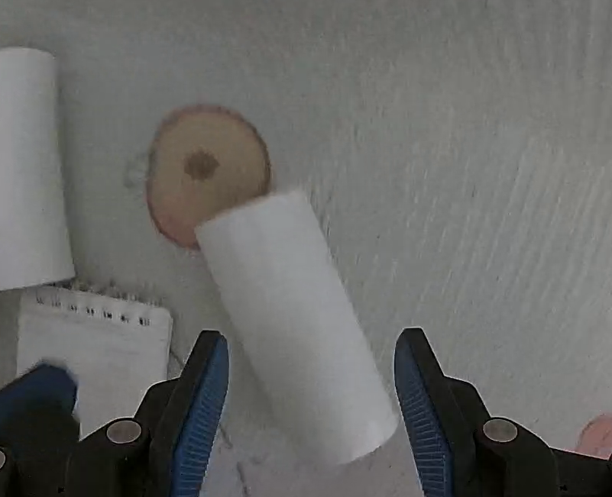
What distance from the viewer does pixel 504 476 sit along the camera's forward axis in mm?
69

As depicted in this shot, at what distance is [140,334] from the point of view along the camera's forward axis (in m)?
0.19

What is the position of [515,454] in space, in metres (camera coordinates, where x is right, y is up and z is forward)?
(0.037, -0.037, 0.072)

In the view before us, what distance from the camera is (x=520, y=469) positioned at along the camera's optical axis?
68 mm

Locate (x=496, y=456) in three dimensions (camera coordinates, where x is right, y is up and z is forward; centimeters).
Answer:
(3.4, -3.7, 7.3)

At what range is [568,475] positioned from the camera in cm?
6.9

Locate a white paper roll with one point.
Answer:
[298, 325]

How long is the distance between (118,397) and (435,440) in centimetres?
15.8

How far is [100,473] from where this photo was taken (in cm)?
6.3

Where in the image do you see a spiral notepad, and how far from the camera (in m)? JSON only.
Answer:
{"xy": [93, 348], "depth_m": 0.195}

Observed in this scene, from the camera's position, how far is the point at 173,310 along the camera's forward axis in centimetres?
19.7

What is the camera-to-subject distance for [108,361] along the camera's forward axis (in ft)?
0.64

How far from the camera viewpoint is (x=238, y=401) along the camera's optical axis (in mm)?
201

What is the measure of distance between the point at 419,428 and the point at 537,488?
36 millimetres
